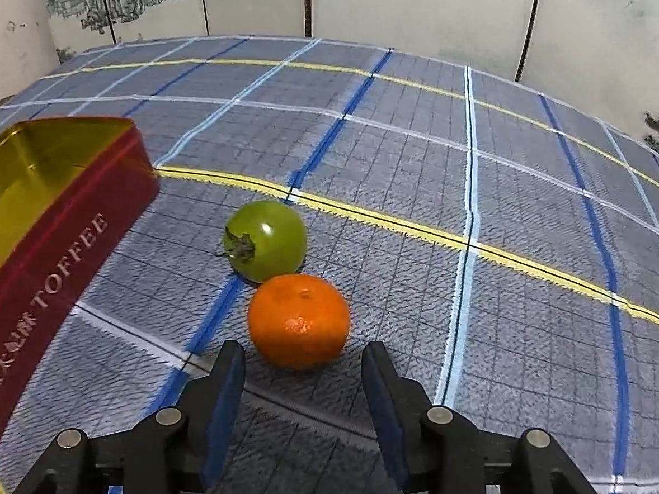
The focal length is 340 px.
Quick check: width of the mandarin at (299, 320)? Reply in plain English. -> Something like 3.6 centimeters.
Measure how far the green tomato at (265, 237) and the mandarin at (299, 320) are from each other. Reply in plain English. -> Best guess: 3.9 centimeters.
